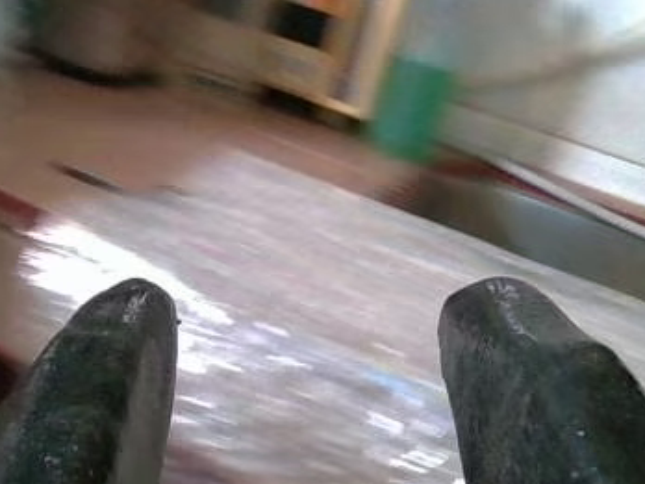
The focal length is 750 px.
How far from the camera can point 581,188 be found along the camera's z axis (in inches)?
30.74

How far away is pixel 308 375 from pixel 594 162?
59.9cm

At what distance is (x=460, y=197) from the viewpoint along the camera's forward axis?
2.380 ft

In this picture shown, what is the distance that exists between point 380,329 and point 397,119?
1.249 feet

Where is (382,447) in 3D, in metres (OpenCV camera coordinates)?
(0.022, 0.076, 0.274)

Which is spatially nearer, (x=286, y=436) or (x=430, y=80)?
(x=286, y=436)

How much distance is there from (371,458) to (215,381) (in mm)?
66

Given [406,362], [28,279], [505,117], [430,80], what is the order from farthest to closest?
[505,117] → [430,80] → [28,279] → [406,362]

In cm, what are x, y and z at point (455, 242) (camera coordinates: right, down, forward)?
(7.2, 0.0, 41.8)

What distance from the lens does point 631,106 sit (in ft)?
2.53

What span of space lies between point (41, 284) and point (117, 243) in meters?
0.04

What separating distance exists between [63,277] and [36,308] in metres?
0.04

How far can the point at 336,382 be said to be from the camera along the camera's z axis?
0.919ft

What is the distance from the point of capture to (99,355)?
2.79 inches

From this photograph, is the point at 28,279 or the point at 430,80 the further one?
the point at 430,80

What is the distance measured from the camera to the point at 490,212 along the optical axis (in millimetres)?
737

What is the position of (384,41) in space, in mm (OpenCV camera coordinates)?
(52, -170, 644)

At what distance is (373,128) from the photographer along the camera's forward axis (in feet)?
2.18

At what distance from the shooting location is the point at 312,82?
2.207 ft

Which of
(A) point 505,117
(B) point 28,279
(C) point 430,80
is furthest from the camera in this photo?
(A) point 505,117

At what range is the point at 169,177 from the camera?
1.439 ft
